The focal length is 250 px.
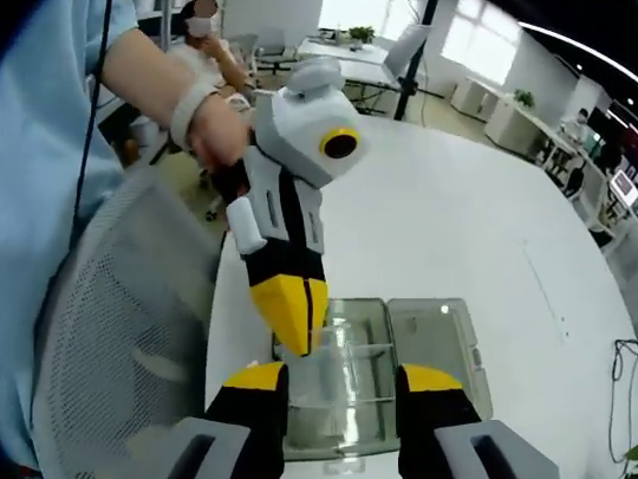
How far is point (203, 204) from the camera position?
143.9cm

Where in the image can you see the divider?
(339,350)

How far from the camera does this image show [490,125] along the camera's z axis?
109.80 inches

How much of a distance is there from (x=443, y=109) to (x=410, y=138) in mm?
3811

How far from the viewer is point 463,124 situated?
10.071 feet

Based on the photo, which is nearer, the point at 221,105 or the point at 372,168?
the point at 221,105

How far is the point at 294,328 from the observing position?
0.447 feet

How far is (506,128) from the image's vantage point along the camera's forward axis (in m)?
2.52

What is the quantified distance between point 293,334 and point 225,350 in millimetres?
154

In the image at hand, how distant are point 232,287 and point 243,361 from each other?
93 millimetres

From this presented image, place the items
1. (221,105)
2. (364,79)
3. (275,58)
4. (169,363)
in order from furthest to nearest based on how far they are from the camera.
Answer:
(275,58) → (364,79) → (169,363) → (221,105)

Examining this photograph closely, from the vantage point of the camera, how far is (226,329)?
259mm

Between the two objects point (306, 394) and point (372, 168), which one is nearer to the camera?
point (306, 394)

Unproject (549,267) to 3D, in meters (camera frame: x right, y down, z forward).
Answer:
(0.505, 0.053, 0.373)

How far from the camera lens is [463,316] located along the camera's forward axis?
26.1 cm

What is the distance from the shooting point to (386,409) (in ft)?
0.67

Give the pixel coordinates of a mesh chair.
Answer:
[116,345]

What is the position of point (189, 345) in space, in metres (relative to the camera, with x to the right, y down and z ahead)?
(-0.166, 0.129, 0.265)

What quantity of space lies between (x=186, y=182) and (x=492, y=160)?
1.76 metres
